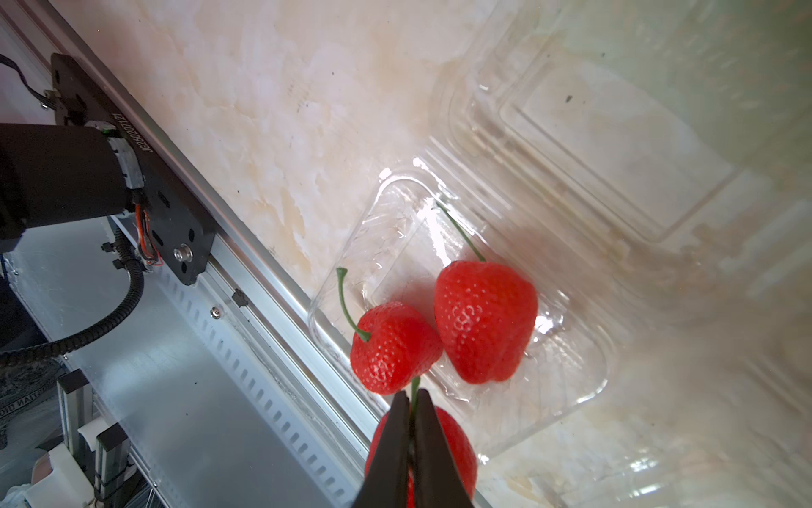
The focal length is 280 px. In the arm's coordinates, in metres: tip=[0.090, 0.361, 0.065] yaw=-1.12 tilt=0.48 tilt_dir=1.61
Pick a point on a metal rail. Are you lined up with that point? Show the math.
Metal rail: pixel (263, 272)
Where the gripper would land: (443, 347)
Gap right in the picture ≈ -0.135 m
Gap up in the picture ≈ 0.005 m
Picture right, in the arm's axes = (cos(yaw), sin(yaw)) = (cos(-1.12), sin(-1.12)) = (0.436, -0.900)
Picture up, in the arm's axes = (-sin(yaw), cos(yaw)) = (0.900, 0.436)
Move = gap right · picture right + gap up · picture up = -0.135 · (0.436, -0.900) + 0.005 · (0.900, 0.436) = (-0.054, 0.124) m
New position = tip + move = (0.090, 0.361) + (-0.054, 0.124) = (0.036, 0.485) m
Distance to move = √((-0.054)² + 0.124²) = 0.135 m
Lined up (within 0.02 m)? 0.135 ≥ 0.02, so no
